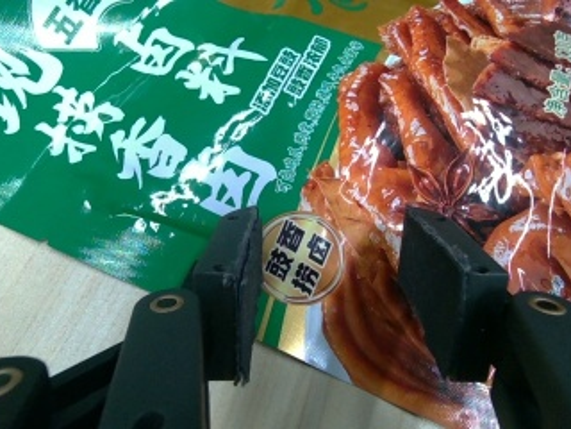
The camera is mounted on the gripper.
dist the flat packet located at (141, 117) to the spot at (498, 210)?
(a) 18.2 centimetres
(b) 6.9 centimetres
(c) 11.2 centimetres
c
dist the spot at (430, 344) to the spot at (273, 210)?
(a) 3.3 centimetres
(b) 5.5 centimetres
b
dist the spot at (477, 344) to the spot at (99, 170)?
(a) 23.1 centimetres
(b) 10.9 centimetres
b
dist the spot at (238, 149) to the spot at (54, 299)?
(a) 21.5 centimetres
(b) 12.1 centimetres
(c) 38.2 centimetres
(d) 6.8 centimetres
d
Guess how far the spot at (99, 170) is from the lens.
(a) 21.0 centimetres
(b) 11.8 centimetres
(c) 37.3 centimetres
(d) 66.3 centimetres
b
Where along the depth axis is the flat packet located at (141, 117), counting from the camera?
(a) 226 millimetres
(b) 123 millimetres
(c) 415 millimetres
b
